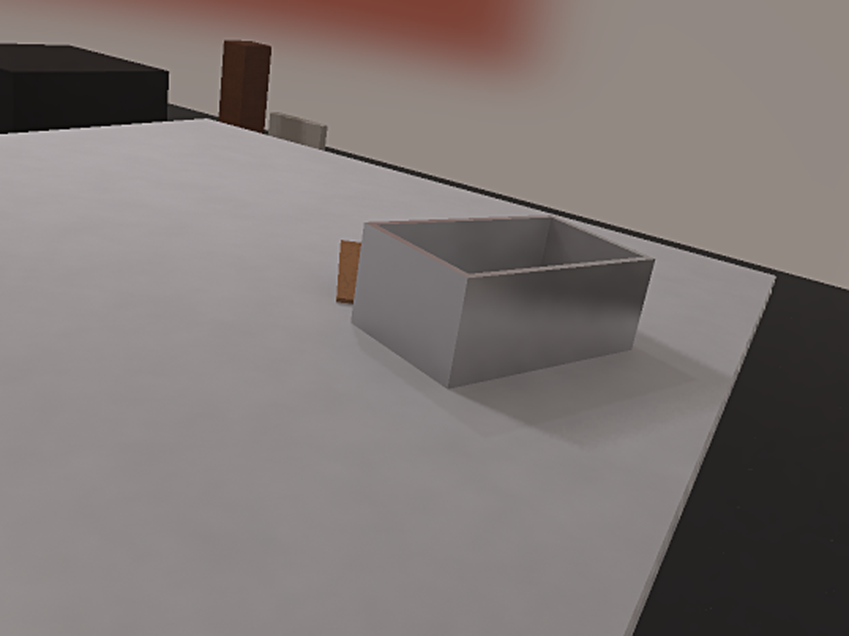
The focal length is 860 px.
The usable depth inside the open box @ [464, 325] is 8.8 centimetres.
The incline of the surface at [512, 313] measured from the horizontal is 90°.
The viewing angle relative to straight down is 69°.
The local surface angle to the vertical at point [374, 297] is 0°.
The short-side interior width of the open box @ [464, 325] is 12.6 centimetres.
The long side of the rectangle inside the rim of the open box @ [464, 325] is 22.3 centimetres.
